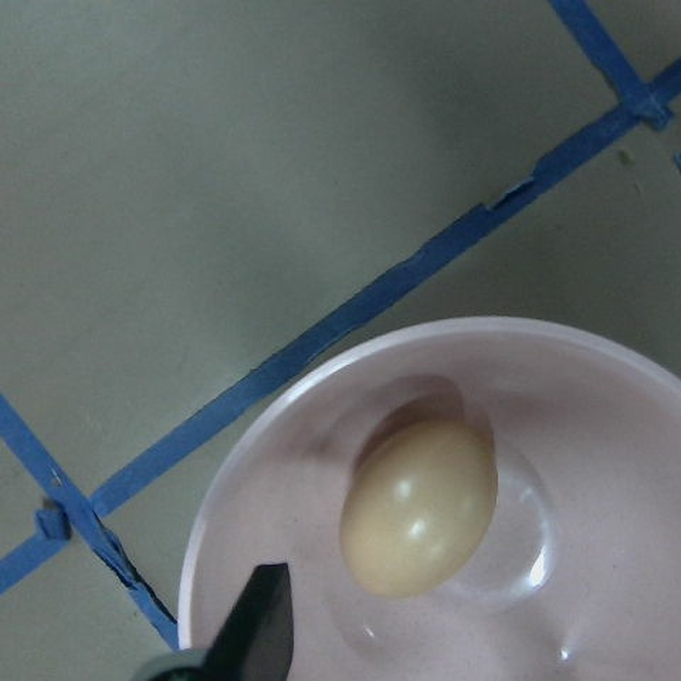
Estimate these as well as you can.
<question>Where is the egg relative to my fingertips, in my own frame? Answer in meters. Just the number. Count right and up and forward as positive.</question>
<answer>-0.017, +0.008, +0.031</answer>
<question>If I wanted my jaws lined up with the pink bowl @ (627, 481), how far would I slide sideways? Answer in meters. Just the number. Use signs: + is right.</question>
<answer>+0.047</answer>
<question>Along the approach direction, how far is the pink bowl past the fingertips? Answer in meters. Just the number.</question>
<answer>0.044</answer>
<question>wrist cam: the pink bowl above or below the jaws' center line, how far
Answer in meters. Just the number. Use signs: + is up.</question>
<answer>+0.010</answer>
